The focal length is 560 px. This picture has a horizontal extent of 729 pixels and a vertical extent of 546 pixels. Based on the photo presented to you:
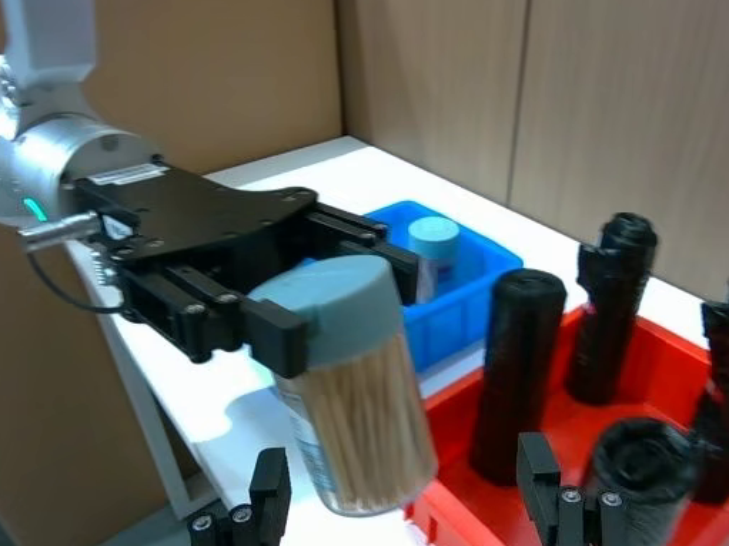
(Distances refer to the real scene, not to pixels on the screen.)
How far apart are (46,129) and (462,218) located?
549mm

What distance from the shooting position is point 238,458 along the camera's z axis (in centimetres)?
43.3

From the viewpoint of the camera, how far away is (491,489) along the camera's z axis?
0.394 metres

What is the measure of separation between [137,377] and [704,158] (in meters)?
0.834

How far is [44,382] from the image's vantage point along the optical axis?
33.51 inches

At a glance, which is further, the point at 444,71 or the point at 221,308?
the point at 444,71

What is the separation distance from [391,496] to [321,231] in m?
0.102

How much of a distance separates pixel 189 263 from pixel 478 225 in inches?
22.54

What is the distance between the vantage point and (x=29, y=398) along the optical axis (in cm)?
84.8

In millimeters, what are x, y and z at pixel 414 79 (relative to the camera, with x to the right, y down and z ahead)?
(73, -282, 816)

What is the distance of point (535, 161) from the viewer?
0.693 meters

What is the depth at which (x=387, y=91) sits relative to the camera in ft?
2.875

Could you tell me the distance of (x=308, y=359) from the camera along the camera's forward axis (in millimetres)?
170

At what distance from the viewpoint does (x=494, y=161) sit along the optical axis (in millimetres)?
749

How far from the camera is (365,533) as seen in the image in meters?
0.376

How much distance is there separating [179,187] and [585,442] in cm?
35.4

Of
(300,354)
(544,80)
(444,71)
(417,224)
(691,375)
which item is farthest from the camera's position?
(444,71)

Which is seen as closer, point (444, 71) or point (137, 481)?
point (444, 71)

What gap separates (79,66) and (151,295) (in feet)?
0.480

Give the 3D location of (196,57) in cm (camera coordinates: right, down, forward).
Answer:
(-23.6, -30.3, 80.1)

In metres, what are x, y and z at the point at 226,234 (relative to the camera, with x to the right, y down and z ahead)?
(-0.049, -0.014, 0.201)

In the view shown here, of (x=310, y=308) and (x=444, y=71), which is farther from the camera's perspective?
(x=444, y=71)

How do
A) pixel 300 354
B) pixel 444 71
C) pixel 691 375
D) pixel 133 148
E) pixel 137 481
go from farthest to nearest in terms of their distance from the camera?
pixel 137 481 > pixel 444 71 > pixel 691 375 > pixel 133 148 > pixel 300 354
